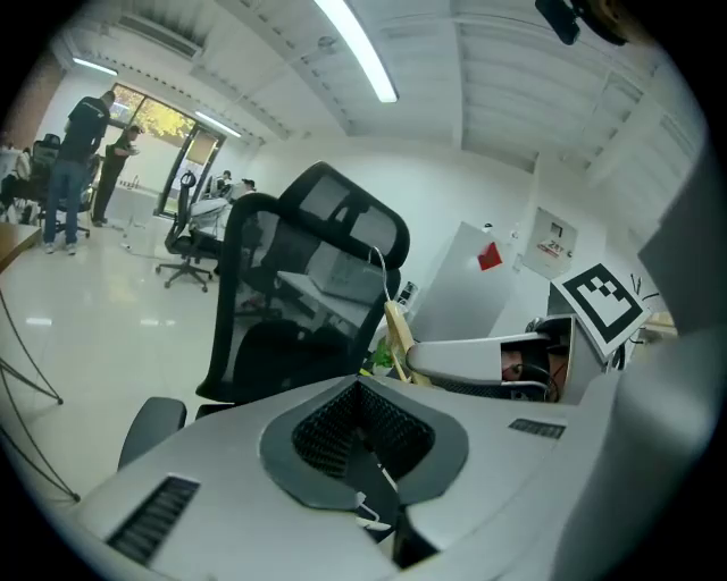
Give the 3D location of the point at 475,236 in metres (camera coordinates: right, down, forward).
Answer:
(0.753, -0.309, 0.967)

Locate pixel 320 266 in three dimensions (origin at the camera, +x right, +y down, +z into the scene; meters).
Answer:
(-0.094, -0.045, 0.415)

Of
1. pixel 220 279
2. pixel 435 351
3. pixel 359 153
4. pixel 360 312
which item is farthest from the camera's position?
pixel 359 153

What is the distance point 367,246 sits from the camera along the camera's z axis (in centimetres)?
45.2

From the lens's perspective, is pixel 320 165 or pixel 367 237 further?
pixel 367 237

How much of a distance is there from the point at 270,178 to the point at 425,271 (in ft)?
11.602

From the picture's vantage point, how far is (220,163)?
3205mm

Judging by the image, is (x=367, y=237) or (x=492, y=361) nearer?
(x=492, y=361)

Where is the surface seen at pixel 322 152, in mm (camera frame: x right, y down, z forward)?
(-632, -2262, 2487)

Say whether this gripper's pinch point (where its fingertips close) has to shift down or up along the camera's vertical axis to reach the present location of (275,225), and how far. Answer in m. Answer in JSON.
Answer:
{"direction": "up", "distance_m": 0.180}

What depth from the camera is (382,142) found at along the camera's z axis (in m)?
2.017

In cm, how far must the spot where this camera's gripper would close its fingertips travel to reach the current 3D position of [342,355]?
43.3

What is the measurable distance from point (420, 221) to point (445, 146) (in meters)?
1.106

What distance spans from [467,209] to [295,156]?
3.189 metres

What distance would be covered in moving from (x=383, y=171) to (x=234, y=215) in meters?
2.183

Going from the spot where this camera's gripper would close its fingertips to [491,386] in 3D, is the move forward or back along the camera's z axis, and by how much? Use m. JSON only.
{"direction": "back", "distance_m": 0.022}

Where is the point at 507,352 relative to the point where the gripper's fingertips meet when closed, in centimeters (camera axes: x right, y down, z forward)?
(9.5, -0.6, -1.7)

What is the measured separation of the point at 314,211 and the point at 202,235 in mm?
1862

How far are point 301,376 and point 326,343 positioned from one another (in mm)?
124

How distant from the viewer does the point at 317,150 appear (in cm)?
254.7

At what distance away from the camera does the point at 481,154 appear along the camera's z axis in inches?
57.23

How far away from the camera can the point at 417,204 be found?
5.698 feet

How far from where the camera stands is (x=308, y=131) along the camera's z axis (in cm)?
269.3

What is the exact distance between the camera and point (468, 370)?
0.327ft

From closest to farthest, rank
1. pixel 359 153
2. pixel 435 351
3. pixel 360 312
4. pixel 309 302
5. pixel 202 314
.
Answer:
pixel 435 351
pixel 309 302
pixel 360 312
pixel 202 314
pixel 359 153

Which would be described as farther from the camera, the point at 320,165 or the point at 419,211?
the point at 419,211

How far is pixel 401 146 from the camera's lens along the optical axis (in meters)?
1.886
